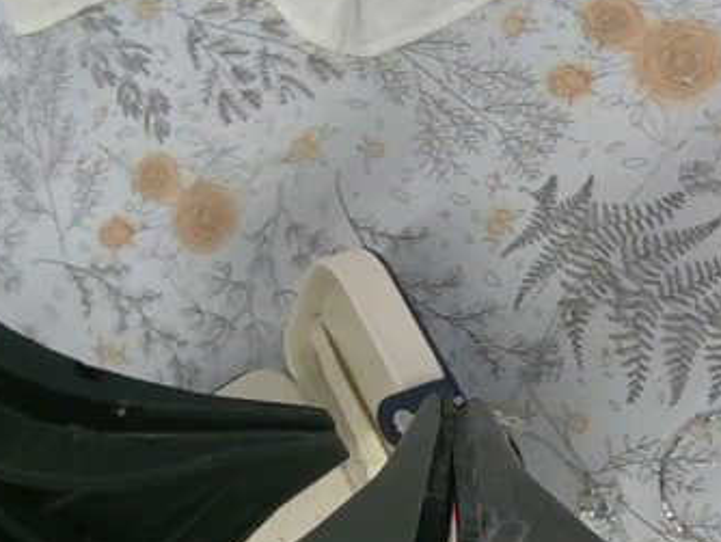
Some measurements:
What distance is the spot at pixel (x=532, y=504) from the camera at? Reply in plain English.
The depth at the spot at pixel (x=532, y=504) is 92 millimetres.
Which one is deeper in the image, the spot at pixel (x=141, y=329) or the spot at pixel (x=560, y=376)? Reply in plain English.
Comparing the spot at pixel (x=560, y=376) with the spot at pixel (x=141, y=329), the object at greater depth is the spot at pixel (x=141, y=329).
Looking from the camera, how much further away is the spot at pixel (x=428, y=158) than the spot at pixel (x=113, y=502)? Reply in plain English.
In this image, the spot at pixel (x=428, y=158) is behind the spot at pixel (x=113, y=502) by roughly 209 millimetres.
Looking at this photo, what's the depth of the spot at pixel (x=72, y=467)? Reply in plain English.
The camera's distance to the spot at pixel (x=72, y=467) comes out to 219 millimetres.
How much is the distance from the spot at pixel (x=72, y=467) to the spot at pixel (x=428, y=158)? Reply in plain English.
The distance separating the spot at pixel (x=72, y=467) and the spot at pixel (x=428, y=158) is roughly 273 millimetres.
How much distance separates the camera from the spot at pixel (x=139, y=318)? Reply in plain English.
The spot at pixel (x=139, y=318) is at a depth of 481 millimetres.
Measure the straight-line distance from the spot at pixel (x=139, y=318) to the spot at pixel (x=141, y=329). Reply in plain English.
The direct distance between the spot at pixel (x=139, y=318) and the spot at pixel (x=141, y=329) works out to 6 millimetres.
